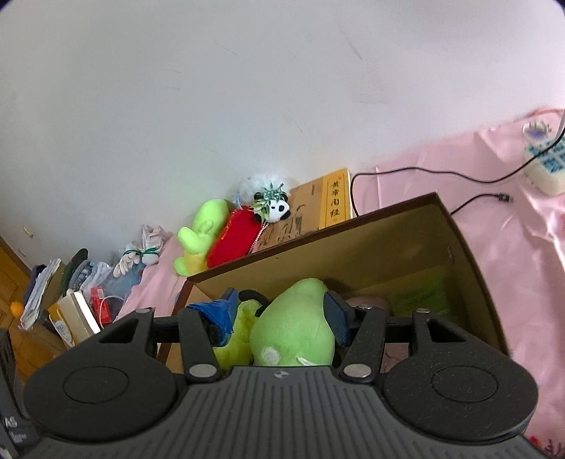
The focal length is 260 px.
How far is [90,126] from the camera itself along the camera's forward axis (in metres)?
0.537

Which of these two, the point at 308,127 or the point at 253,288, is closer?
the point at 253,288

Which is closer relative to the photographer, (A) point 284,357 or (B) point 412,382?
(B) point 412,382

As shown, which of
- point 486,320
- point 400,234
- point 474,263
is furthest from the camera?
point 400,234

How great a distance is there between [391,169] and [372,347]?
46.7 centimetres

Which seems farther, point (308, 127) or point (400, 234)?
point (308, 127)

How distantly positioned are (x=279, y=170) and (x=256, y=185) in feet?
0.238

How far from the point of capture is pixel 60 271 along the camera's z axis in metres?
0.831

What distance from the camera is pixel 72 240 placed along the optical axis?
0.951m

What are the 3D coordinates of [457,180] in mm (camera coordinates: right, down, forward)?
(285, -79, 352)

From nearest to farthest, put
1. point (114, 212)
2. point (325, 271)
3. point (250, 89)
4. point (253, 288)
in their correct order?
1. point (325, 271)
2. point (253, 288)
3. point (250, 89)
4. point (114, 212)

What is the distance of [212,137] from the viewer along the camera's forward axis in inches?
20.76

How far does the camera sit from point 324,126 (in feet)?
1.562

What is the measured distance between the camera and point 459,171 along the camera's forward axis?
362 millimetres

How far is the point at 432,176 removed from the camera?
0.393m

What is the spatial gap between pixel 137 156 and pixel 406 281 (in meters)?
0.651

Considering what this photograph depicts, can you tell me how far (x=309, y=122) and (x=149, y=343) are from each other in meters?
0.483

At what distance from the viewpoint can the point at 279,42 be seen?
1.232ft

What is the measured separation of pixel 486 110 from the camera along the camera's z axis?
14.29 inches

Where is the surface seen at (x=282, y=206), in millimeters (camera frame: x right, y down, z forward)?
(2, -46, 520)

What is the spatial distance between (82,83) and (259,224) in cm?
59.7

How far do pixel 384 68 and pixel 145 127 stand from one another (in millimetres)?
525

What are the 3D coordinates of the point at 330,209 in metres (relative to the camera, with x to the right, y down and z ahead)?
(0.086, -0.035, 0.457)
